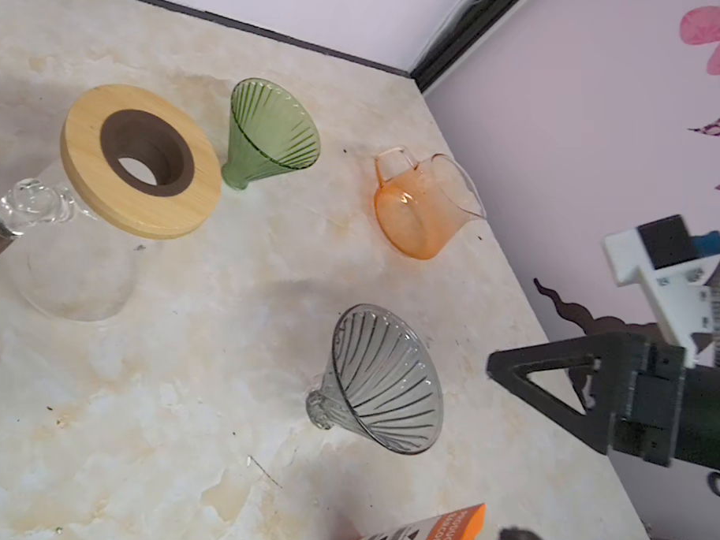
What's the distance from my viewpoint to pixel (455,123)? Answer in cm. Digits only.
96
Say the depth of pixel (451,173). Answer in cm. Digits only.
64
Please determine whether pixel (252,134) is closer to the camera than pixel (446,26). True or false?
true
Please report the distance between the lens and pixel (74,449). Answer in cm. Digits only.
30
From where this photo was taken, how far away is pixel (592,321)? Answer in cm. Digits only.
84
